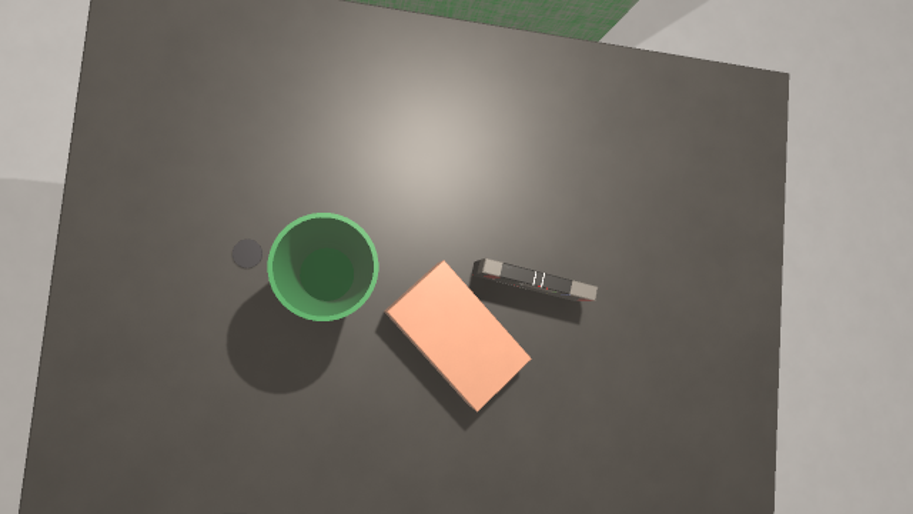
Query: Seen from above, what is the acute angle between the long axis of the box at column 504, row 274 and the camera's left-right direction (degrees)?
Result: Around 13 degrees.
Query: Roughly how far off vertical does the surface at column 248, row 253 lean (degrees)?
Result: Around 90 degrees.
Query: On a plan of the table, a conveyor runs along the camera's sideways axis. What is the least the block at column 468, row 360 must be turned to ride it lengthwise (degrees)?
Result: Around 48 degrees.
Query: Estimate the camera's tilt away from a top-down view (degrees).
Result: Around 11 degrees.
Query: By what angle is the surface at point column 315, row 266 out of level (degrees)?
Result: Around 0 degrees.
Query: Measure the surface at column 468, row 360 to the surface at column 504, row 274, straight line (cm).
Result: Around 7.0 cm.
